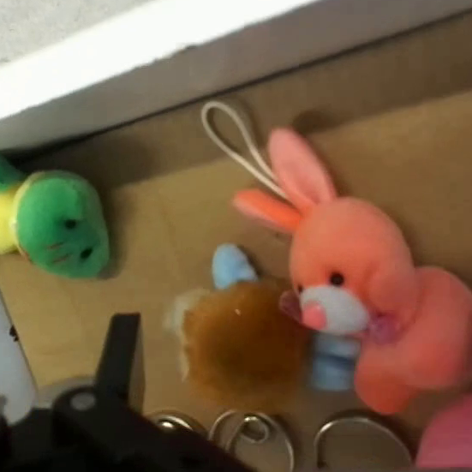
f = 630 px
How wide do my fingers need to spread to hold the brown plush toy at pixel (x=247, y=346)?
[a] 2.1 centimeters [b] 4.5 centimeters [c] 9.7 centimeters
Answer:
[b] 4.5 centimeters
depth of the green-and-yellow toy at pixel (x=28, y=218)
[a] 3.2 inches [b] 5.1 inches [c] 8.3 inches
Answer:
[c] 8.3 inches
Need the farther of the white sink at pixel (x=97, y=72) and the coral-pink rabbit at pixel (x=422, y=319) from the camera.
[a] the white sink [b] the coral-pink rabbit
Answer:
[b] the coral-pink rabbit
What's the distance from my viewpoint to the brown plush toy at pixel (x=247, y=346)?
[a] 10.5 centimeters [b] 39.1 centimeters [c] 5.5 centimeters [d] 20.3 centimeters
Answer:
[d] 20.3 centimeters
